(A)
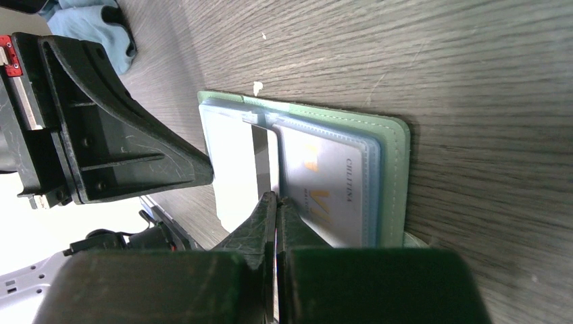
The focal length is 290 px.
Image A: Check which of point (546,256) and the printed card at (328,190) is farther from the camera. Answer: the printed card at (328,190)
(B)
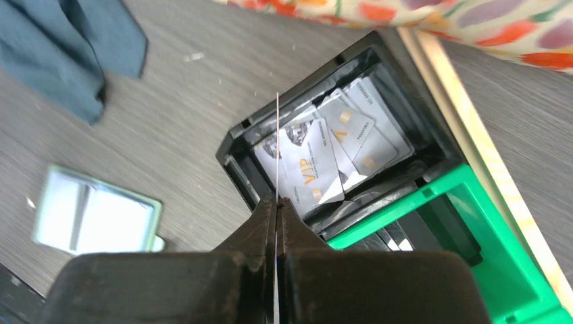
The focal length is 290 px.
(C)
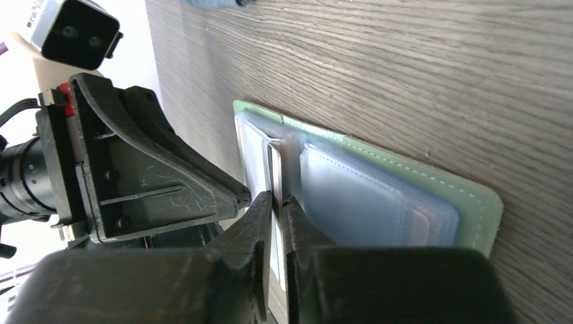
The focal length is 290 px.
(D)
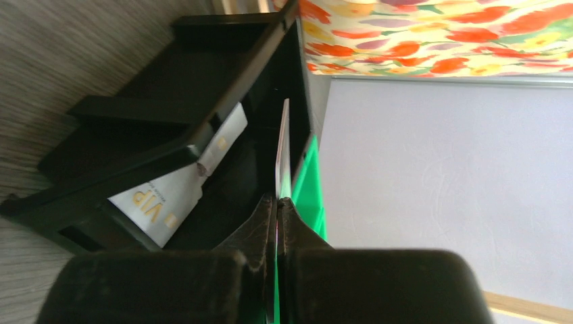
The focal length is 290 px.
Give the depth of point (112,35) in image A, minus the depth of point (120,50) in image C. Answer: -0.149 meters
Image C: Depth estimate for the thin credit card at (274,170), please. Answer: 0.141 meters
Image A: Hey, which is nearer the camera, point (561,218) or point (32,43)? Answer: point (561,218)
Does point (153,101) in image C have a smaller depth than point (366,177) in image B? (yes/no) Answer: yes
